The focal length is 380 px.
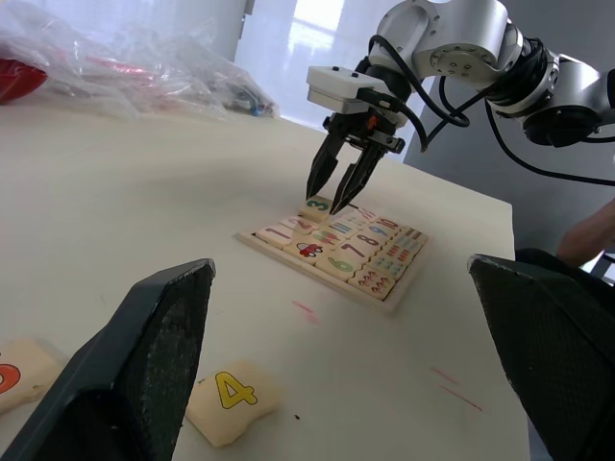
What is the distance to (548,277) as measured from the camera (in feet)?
0.250

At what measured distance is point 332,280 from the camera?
26.0 centimetres

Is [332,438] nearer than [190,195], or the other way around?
[332,438]

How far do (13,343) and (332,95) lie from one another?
0.259m

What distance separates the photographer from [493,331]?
93 millimetres

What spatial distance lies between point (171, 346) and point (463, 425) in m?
0.155

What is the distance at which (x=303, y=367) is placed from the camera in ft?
0.583

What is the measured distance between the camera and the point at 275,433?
141 millimetres

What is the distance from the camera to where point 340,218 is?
1.244 ft

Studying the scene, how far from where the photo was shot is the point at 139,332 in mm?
61

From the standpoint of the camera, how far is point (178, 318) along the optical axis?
7.6 centimetres

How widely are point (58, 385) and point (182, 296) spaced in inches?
1.06

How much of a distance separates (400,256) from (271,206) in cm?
12.9

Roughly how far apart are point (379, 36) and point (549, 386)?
330 millimetres

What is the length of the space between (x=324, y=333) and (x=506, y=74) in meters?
0.297

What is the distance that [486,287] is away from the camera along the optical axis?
0.312 feet

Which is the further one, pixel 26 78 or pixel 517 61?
pixel 26 78

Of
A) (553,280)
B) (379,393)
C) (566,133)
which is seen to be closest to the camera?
(553,280)

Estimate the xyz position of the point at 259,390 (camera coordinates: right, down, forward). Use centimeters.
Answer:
(-2.1, 6.5, 15.6)

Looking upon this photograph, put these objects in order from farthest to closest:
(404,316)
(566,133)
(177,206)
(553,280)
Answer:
(566,133) → (177,206) → (404,316) → (553,280)

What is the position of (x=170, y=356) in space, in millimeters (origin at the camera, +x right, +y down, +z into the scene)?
(-26, 23, 71)

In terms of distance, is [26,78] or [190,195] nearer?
[190,195]

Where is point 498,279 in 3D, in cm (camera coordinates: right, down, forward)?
(4.4, 1.1, 9.0)
